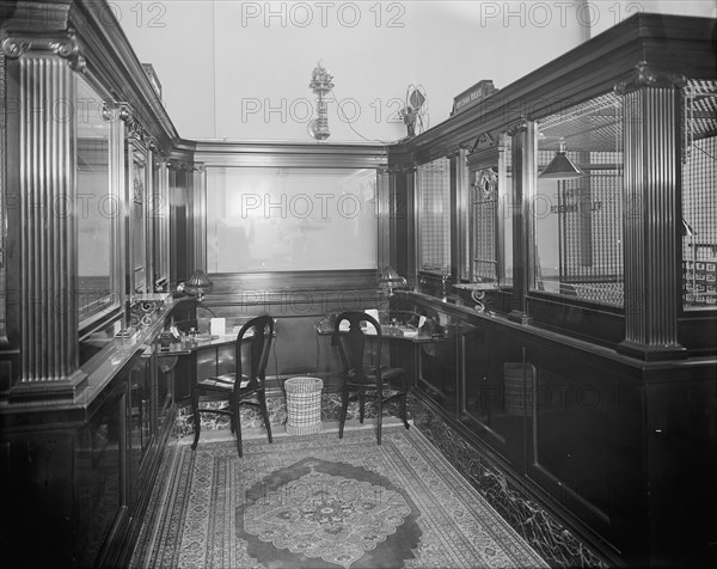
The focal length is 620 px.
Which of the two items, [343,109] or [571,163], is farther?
[343,109]

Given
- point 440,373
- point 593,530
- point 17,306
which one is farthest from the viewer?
point 440,373

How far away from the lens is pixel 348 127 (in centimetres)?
649

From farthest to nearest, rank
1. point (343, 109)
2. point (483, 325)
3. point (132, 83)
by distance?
point (343, 109) > point (483, 325) > point (132, 83)

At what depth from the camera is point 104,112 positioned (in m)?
3.21

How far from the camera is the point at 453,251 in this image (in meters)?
5.02

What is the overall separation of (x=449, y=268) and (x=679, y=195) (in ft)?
8.93

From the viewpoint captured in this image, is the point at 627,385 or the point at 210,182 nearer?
the point at 627,385

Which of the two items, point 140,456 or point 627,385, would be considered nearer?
point 627,385

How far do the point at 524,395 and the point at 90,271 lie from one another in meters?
2.41

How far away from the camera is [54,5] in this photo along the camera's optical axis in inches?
87.5

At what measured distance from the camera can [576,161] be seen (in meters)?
3.80

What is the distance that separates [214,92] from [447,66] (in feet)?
8.16

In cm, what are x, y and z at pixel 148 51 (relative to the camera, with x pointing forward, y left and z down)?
(607, 205, -227)

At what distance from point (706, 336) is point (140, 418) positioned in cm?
292

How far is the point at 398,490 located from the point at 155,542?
1.58m

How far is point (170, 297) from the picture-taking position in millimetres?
5227

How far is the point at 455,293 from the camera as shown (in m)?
5.02

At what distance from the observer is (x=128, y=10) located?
5.99 m

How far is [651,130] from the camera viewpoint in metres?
2.53

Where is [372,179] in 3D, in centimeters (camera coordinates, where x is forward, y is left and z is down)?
(635, -14, -107)

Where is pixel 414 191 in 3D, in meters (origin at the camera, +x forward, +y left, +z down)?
(6.03, -0.54, -0.90)

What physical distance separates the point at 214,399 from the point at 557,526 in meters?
3.58
